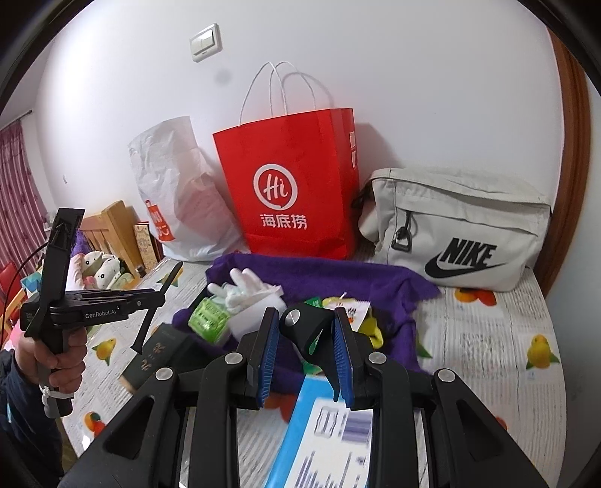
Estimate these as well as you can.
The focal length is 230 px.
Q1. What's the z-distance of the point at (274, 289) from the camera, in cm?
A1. 34.2

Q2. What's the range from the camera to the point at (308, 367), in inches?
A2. 9.7

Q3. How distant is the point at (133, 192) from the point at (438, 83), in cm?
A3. 105.5

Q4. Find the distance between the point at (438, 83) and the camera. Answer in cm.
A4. 27.4

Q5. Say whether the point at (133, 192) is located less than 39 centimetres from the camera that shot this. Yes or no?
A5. no

